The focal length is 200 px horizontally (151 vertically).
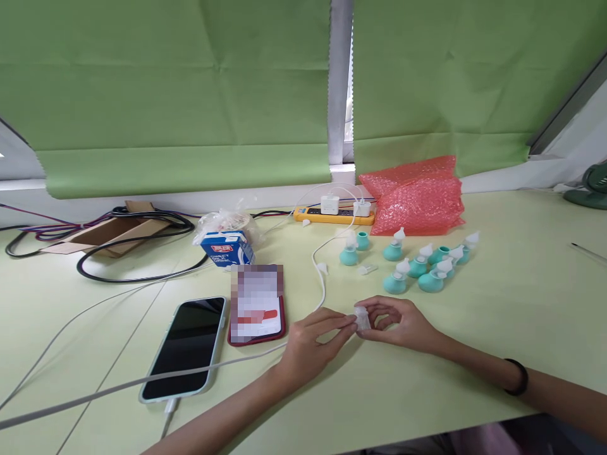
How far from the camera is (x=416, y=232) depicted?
463 millimetres

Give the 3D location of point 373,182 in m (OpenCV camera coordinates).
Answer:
(0.188, -0.158, 0.522)

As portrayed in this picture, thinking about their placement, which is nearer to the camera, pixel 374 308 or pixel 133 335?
pixel 374 308

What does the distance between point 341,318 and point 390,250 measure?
0.214 m

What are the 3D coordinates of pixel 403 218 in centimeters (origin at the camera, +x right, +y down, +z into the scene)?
(23.7, -2.8, 45.5)

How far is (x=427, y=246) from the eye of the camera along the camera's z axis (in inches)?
12.46

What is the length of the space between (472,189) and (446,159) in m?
0.250

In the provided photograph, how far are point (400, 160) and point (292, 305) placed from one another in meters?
0.537

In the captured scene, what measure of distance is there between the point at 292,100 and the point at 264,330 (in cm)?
61.3

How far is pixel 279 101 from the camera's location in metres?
0.474

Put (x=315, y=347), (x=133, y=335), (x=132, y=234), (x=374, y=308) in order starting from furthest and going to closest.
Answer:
(x=132, y=234)
(x=133, y=335)
(x=374, y=308)
(x=315, y=347)

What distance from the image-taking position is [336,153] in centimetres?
58.6

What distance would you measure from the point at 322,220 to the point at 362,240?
0.146 meters

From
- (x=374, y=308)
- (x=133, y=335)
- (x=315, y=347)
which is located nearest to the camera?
(x=315, y=347)

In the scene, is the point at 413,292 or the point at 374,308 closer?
the point at 374,308

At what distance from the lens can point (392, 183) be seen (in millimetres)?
498

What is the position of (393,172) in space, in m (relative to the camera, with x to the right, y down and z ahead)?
(0.245, -0.196, 0.524)

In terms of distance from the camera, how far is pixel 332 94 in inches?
18.63

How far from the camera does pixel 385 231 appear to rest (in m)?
0.470

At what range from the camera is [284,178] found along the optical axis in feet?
1.844

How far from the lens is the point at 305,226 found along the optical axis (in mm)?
532

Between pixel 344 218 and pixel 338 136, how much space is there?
0.998ft
